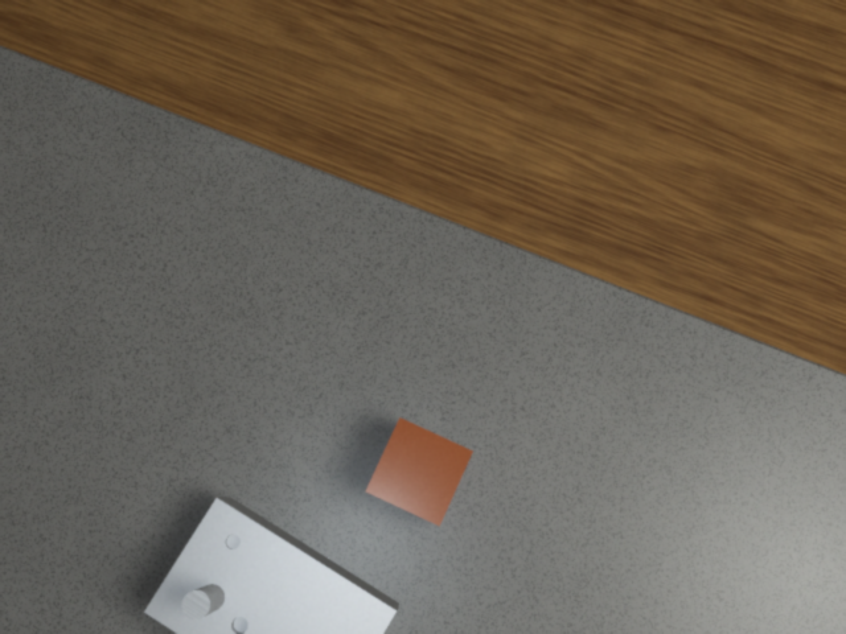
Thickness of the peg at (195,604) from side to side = 1.5 cm
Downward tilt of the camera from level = 80°
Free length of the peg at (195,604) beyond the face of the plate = 4.0 cm
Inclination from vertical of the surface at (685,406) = 90°
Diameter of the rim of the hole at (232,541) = 0.8 cm
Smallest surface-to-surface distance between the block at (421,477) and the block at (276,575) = 4.6 cm
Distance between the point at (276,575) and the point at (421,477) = 9.7 cm
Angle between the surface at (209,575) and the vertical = 90°
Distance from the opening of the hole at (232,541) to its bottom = 0.4 cm
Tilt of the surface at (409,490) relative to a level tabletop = 0°
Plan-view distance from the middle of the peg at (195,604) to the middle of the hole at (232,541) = 3.2 cm
